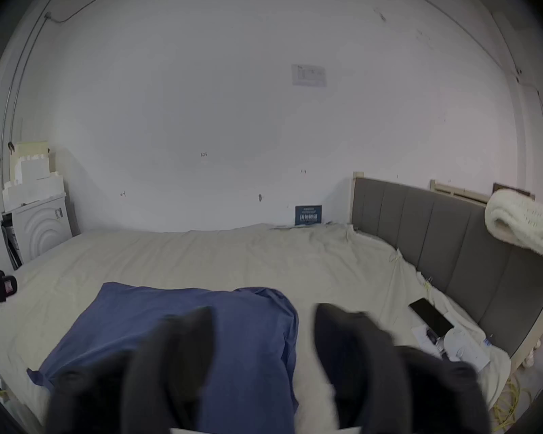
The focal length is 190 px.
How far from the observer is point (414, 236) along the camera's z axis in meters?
0.59

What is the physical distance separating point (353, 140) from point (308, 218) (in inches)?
23.66

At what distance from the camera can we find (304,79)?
3.339ft

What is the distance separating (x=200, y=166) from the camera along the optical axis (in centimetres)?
111.1

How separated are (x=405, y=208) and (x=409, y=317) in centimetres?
43.4

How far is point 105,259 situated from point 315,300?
935 mm

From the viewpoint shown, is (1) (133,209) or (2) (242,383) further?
(1) (133,209)

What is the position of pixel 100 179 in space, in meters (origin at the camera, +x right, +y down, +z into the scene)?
(-1.272, -0.297, 1.046)

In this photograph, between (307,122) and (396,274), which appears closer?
(396,274)

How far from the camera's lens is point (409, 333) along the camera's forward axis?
1.100 feet

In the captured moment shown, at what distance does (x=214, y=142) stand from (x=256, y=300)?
0.95 m

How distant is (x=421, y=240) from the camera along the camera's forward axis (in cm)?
54.8

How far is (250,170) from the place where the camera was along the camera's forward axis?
3.754 ft

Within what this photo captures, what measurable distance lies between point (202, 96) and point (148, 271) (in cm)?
103.2

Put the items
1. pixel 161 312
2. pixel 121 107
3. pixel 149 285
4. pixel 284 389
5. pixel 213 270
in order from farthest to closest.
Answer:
pixel 121 107
pixel 213 270
pixel 149 285
pixel 161 312
pixel 284 389

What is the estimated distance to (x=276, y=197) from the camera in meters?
1.20

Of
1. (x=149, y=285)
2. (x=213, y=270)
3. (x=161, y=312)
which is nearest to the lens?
(x=161, y=312)

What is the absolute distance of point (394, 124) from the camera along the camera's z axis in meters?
1.12

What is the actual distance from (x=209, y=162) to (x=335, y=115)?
84.8 centimetres

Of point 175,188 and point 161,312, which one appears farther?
point 175,188

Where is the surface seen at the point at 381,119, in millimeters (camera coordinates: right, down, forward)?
(772, -691, 1106)

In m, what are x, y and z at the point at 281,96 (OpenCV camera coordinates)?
(0.063, -0.742, 1.040)

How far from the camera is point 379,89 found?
104.6 centimetres
